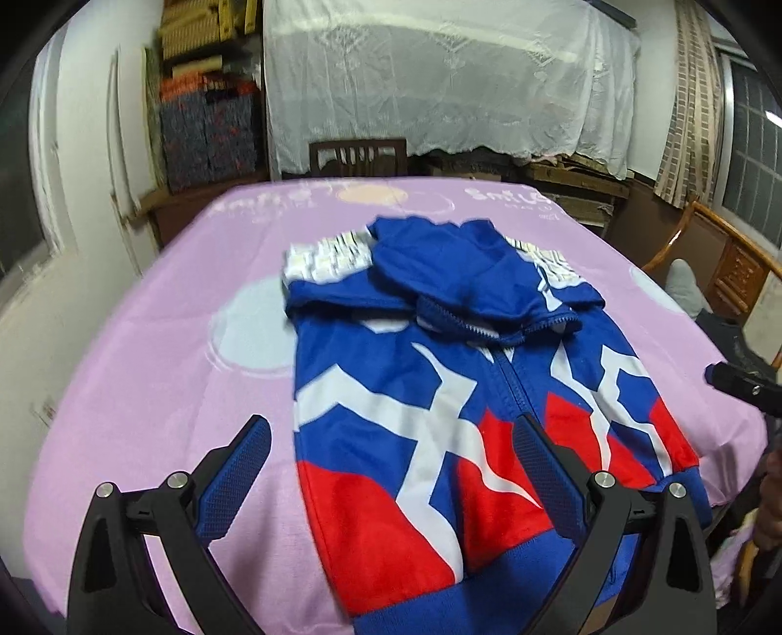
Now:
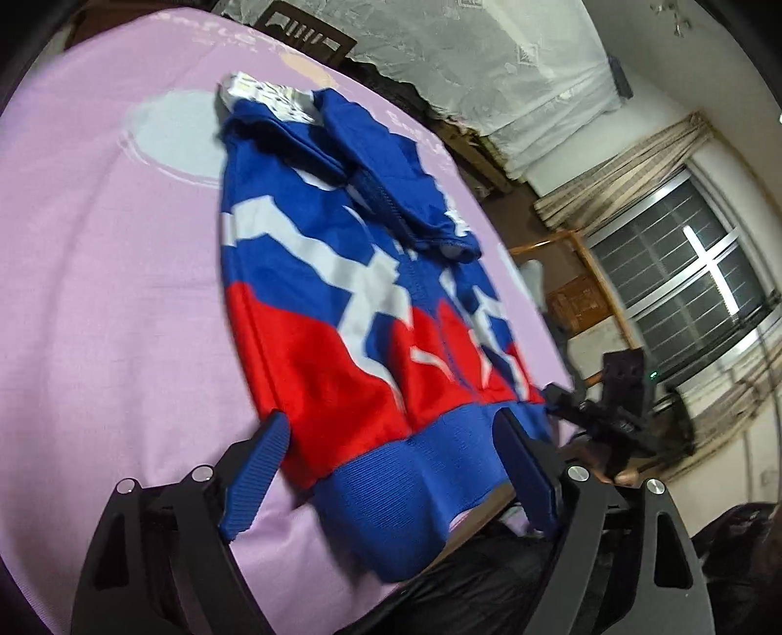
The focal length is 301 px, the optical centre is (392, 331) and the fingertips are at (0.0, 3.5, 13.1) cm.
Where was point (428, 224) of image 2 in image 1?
[512, 315]
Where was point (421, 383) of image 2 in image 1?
[494, 514]
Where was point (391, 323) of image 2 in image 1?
[456, 461]
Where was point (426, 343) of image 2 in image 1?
[511, 465]
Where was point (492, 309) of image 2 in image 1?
[629, 367]
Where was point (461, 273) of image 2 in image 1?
[579, 343]
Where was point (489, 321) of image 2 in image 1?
[618, 388]
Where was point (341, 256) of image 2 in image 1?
[406, 405]
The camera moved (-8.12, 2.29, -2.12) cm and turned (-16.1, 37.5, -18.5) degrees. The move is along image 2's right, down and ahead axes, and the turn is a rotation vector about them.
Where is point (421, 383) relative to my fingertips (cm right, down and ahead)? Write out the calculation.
Match in image 1: (494, 514)
Lens distortion: large, but it has little effect on this depth
Corrected for the turn = (494, 514) rotated by (16.1, -37.5, 18.5) degrees = (244, 407)
Disparity in x = 244 - 421 = -177 px
Pixels from centre = 244 - 392 = -148 px
Depth = (focal length · move right - pixels from centre · move ahead) / disparity = (301 · (-8.12) - (-148) · (-2.12)) / (-177) = (-2444.12 - 313.76) / (-177) = -2757.88 / (-177) = 15.6 cm
Right of the camera = (x - centre x) · depth / focal length = (421 - 392) · 15.6 / 301 = 1.5 cm
Down from the camera = (y - centre y) · depth / focal length = (383 - 331) · 15.6 / 301 = 2.7 cm
Offset = (right, down, depth) - fingertips = (1.5, 2.7, 15.6) - (0.0, 3.5, 13.1) = (1.5, -0.8, 2.5) cm
Between the fingers? no
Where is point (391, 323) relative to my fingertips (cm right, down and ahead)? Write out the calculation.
Match in image 1: (456, 461)
Lens distortion: small
Corrected for the turn = (456, 461) rotated by (16.1, -37.5, 18.5) degrees = (219, 357)
Disparity in x = 219 - 391 = -172 px
Pixels from centre = 219 - 392 = -173 px
Depth = (focal length · move right - pixels from centre · move ahead) / disparity = (301 · (-8.12) - (-173) · (-2.12)) / (-172) = (-2444.12 - 366.76) / (-172) = -2810.88 / (-172) = 16.3 cm
Right of the camera = (x - centre x) · depth / focal length = (391 - 392) · 16.3 / 301 = -0.1 cm
Down from the camera = (y - centre y) · depth / focal length = (323 - 331) · 16.3 / 301 = -0.4 cm
Offset = (right, down, depth) - fingertips = (-0.1, -0.4, 16.3) - (0.0, 3.5, 13.1) = (-0.1, -3.9, 3.2) cm
Between the fingers? no
